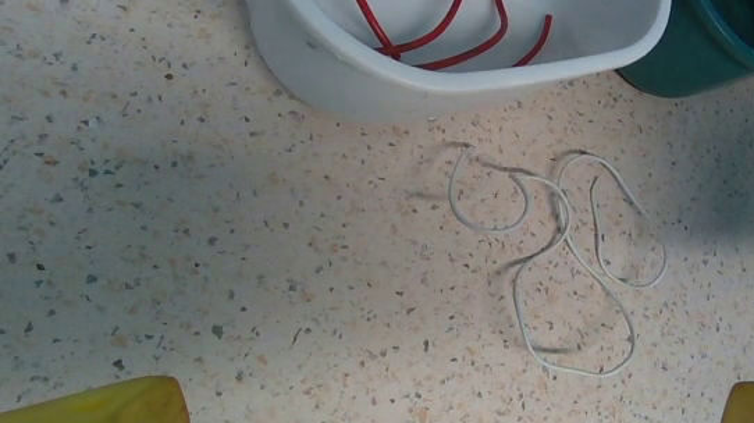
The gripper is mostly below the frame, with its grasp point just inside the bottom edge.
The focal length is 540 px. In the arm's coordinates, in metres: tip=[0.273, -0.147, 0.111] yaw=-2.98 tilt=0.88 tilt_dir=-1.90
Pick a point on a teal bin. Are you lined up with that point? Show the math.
Teal bin: pixel (724, 59)
Spot straight below the gripper: (303, 387)
Error right in the picture ≈ 0.157 m
Error up in the picture ≈ 0.137 m
Picture right, in the arm's axes = (cos(yaw), sin(yaw)) = (cos(-2.98), sin(-2.98)) = (-0.987, -0.161)
Picture up, in the arm's axes = (-sin(yaw), cos(yaw)) = (0.161, -0.987)
Move = error right × picture right + error up × picture up = 0.157 × (-0.987, -0.161) + 0.137 × (0.161, -0.987) = (-0.133, -0.160) m
Target = tip + move = (0.273, -0.147) + (-0.133, -0.160) = (0.140, -0.307) m
Length of the move = √((-0.133)² + (-0.160)²) = 0.208 m
Lined up (within 0.02 m)? 0.208 ≥ 0.02, so no
